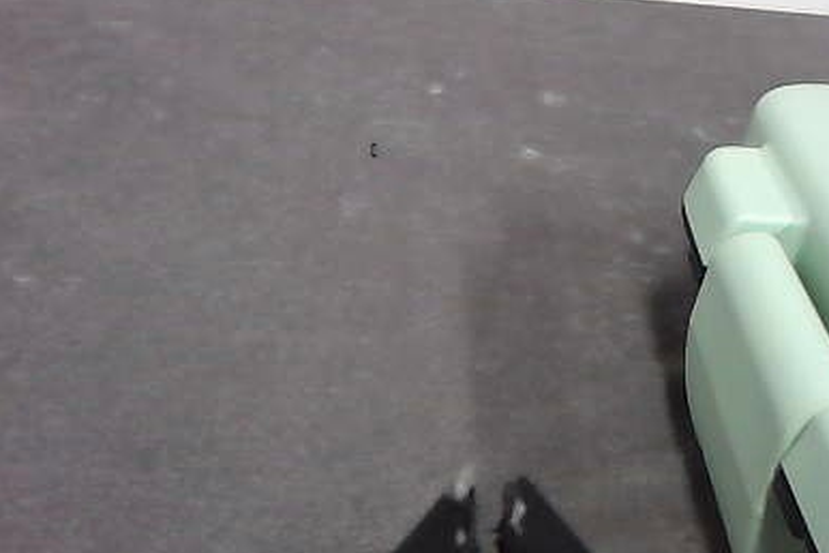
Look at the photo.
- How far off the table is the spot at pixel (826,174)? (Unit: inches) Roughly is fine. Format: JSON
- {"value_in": 3}
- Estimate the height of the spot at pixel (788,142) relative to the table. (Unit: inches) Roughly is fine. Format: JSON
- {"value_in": 3}
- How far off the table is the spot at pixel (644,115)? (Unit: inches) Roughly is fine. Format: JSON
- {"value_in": 0}
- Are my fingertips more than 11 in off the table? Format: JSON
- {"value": false}
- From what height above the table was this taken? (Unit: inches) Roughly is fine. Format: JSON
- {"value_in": 8}
